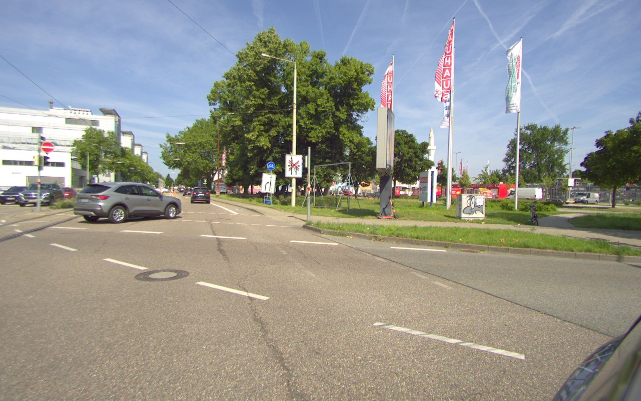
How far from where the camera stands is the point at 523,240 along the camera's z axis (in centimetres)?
972

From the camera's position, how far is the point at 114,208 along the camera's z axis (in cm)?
1351

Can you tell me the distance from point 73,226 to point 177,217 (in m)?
5.02

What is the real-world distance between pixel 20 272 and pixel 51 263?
693 millimetres

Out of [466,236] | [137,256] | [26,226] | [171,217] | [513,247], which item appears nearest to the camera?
[137,256]

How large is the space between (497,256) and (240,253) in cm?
623

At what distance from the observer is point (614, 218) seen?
62.5 feet

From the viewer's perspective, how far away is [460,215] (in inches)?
706

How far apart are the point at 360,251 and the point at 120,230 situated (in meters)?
8.18

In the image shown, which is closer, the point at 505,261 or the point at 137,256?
the point at 137,256

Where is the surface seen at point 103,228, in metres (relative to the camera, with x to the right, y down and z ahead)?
(-7.64, 0.94, 11.95)

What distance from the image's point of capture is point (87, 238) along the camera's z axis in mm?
9547

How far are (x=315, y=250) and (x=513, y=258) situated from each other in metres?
4.75

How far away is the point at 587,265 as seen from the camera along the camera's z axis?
7.67 metres

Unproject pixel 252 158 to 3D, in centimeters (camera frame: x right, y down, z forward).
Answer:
(-928, -549, 4633)

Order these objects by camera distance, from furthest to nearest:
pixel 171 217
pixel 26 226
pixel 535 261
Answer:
pixel 171 217
pixel 26 226
pixel 535 261

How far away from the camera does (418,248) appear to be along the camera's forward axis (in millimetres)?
9457

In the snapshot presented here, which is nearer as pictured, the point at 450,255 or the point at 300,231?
the point at 450,255

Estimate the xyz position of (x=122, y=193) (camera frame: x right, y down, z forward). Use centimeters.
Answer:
(-810, -28, 1388)

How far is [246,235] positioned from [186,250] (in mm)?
2951

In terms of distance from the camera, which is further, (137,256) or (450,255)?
(450,255)

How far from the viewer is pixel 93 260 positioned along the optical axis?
6.74m

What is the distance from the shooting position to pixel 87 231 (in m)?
11.1
